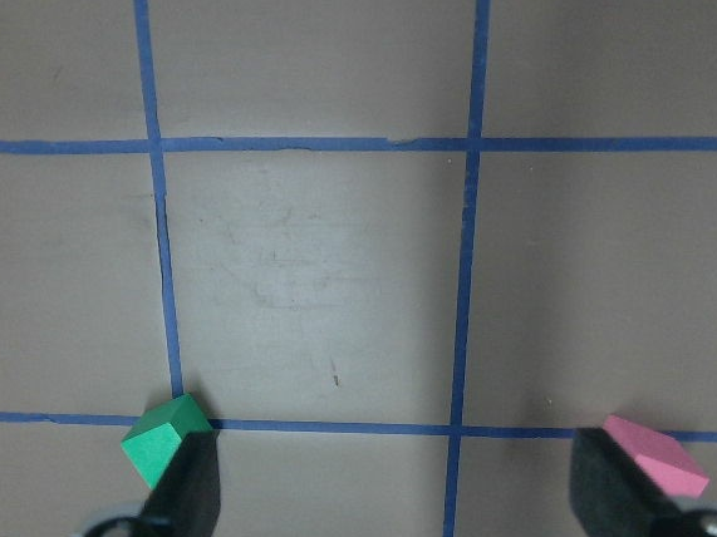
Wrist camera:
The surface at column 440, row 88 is zero centimetres above the table.
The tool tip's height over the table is thirty-one centimetres.
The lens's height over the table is forty-five centimetres.
